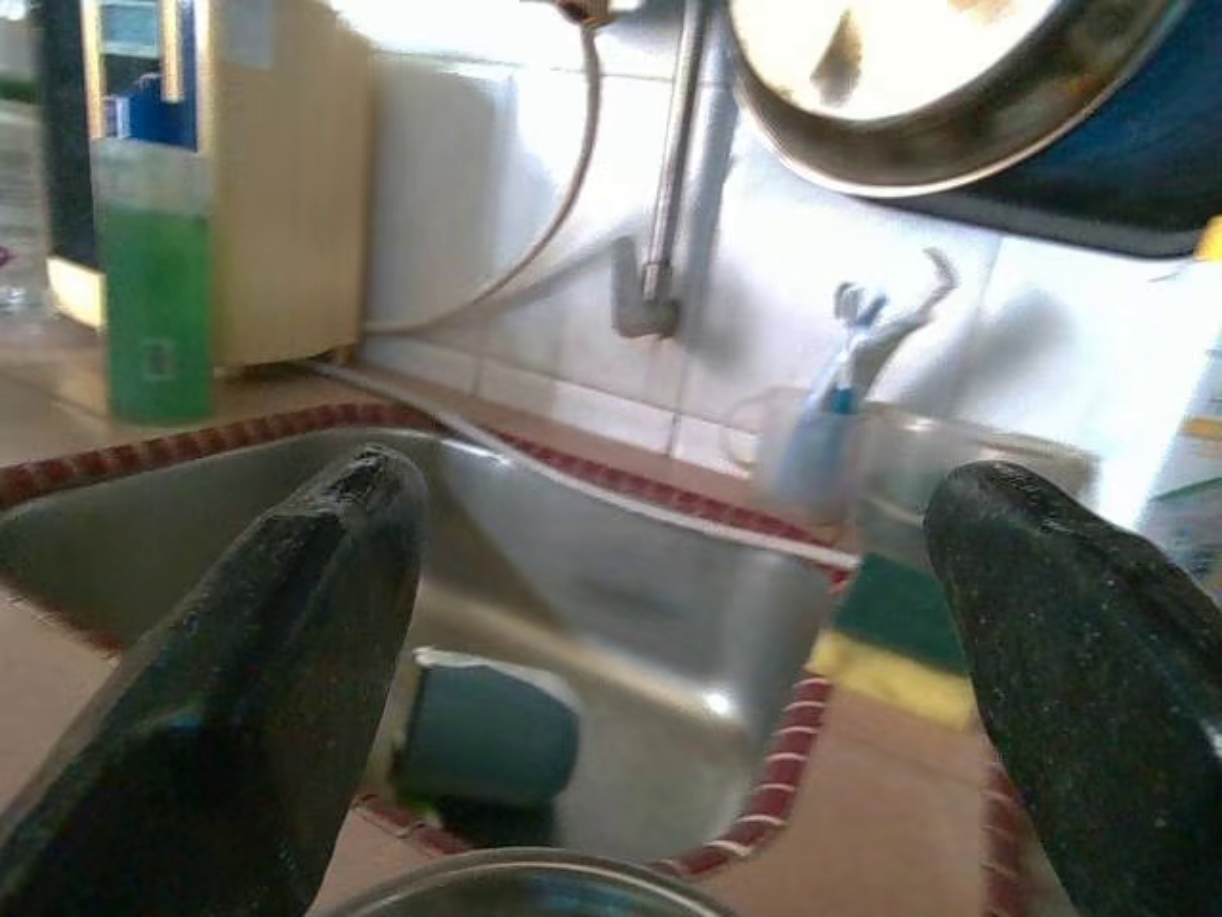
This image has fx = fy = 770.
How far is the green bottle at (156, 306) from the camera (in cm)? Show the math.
Actual size ≈ 16.7 cm
Opposite edges: (151, 144), (161, 423)
Size in the image = √((161 - 151)² + (423 - 144)²) = 279 px
Depth = focal length · actual size / size in the image = 770 · 16.7 / 279 = 46.1 cm
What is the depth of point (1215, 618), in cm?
6.5
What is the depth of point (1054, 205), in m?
0.43
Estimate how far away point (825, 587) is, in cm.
44.5
